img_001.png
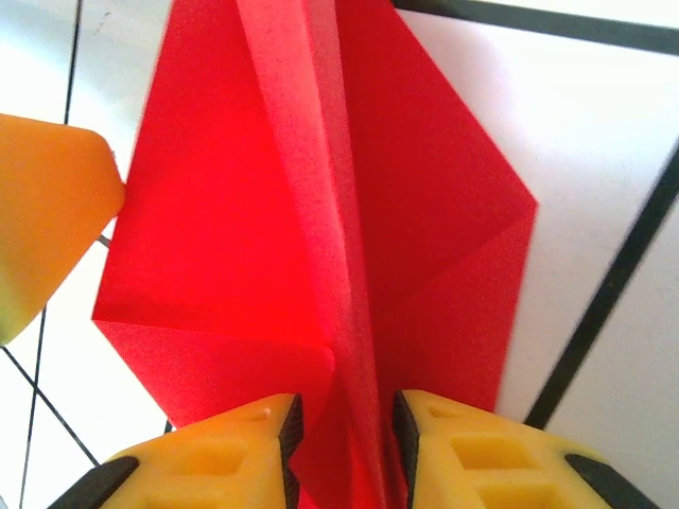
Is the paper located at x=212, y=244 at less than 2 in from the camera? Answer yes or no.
No.

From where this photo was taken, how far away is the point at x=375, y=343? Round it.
4 in.

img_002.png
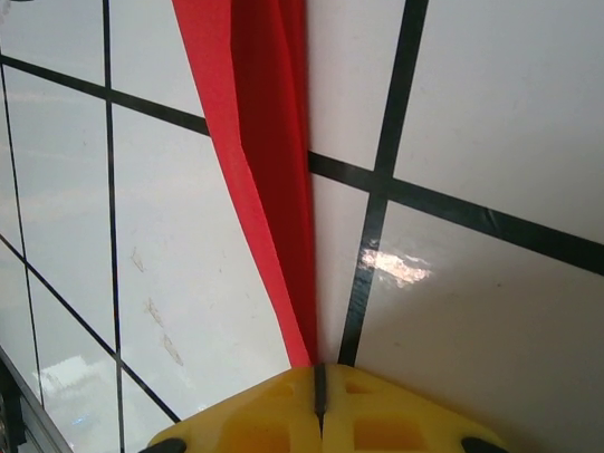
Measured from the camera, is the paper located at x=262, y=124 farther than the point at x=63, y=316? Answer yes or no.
No.

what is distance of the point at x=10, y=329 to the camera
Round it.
11 in.

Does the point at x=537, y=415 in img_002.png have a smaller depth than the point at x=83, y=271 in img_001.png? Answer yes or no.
Yes.

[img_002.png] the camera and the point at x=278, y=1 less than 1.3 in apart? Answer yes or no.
No.

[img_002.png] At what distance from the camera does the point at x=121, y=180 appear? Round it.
6 in.

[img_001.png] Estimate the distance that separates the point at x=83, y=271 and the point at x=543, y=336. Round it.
7 in.

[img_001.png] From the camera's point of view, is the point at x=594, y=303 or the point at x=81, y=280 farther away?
The point at x=81, y=280.

